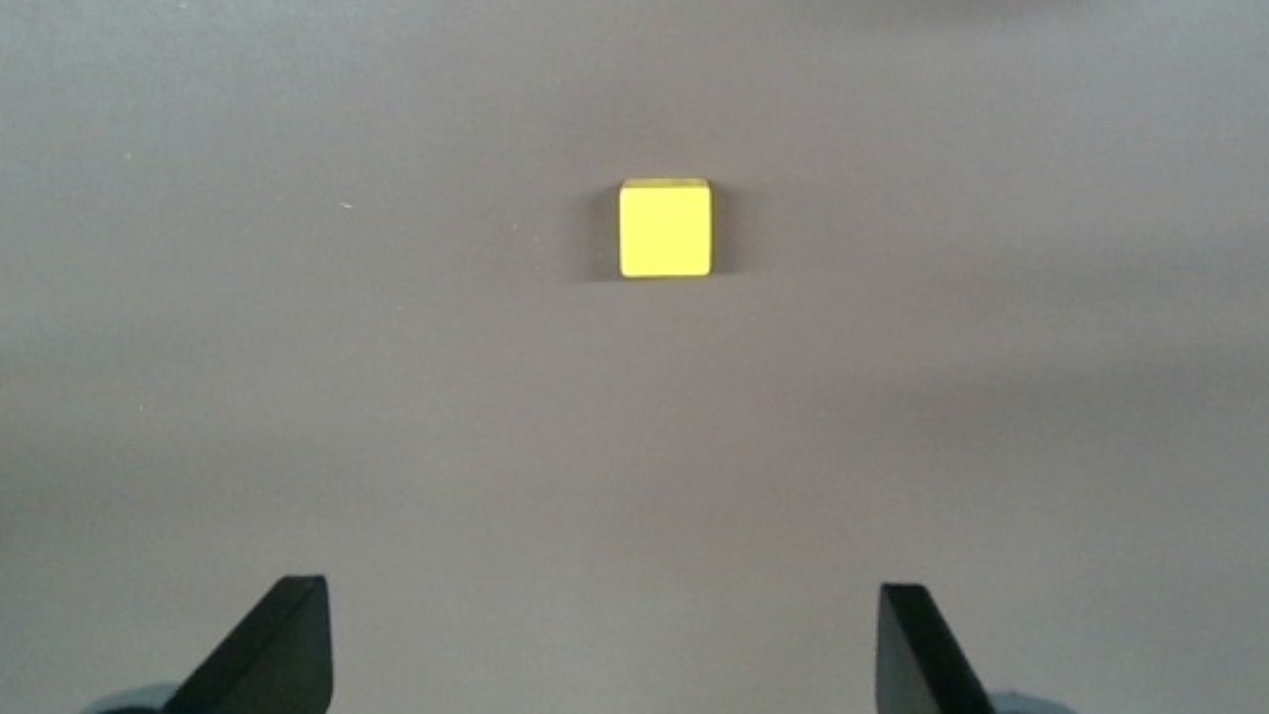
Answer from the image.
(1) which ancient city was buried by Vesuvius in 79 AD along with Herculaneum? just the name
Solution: Pompeii
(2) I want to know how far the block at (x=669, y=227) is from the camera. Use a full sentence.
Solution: Judging by eye, the block at (x=669, y=227) is 0.515 m from the camera.
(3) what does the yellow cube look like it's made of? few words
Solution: Painted wood or plastic
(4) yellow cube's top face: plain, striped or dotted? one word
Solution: Plain
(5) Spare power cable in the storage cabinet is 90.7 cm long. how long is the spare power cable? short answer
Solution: 90.7 cm
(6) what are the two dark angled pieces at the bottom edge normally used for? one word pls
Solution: Gripping
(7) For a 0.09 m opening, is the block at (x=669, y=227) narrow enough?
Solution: Yep.
